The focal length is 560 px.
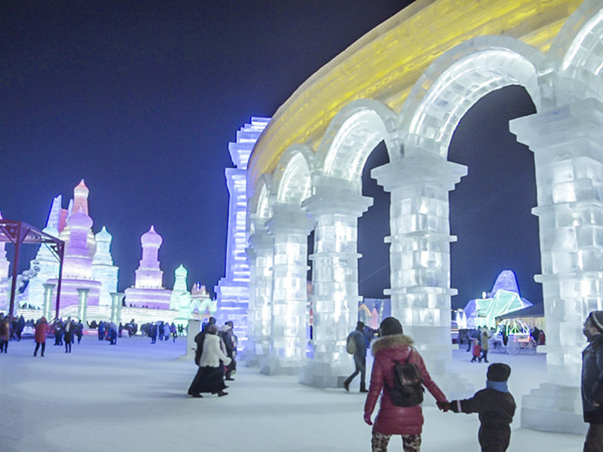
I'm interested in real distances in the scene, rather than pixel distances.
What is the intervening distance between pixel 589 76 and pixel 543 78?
528 millimetres

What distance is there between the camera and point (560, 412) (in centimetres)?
628

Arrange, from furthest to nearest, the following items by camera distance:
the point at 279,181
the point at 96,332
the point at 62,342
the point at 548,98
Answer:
the point at 96,332, the point at 62,342, the point at 279,181, the point at 548,98

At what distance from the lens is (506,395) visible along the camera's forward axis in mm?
3662

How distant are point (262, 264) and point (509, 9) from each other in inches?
392

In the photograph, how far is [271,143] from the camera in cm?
1571

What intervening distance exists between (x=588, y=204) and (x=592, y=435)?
11.3 ft

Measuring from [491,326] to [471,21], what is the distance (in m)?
31.8

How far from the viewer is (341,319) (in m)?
11.4

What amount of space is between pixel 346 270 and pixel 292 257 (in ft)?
7.37

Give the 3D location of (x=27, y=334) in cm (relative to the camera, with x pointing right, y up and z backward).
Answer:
(-1729, -687, -3562)

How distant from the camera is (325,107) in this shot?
12.3 metres

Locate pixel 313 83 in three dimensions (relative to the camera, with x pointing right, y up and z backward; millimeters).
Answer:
(261, 3177, -12625)

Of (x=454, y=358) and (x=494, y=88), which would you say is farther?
(x=454, y=358)

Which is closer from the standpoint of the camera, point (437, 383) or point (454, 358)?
point (437, 383)

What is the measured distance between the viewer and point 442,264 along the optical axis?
912cm

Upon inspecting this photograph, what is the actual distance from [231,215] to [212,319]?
13311 mm

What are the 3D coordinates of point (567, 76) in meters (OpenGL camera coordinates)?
(3.17, 1.79, -6.74)

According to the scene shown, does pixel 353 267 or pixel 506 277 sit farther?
pixel 506 277

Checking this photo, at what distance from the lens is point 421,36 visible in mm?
9320

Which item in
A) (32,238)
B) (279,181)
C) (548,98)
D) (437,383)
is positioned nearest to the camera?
(548,98)

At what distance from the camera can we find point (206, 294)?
77.9m

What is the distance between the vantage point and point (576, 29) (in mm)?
6570
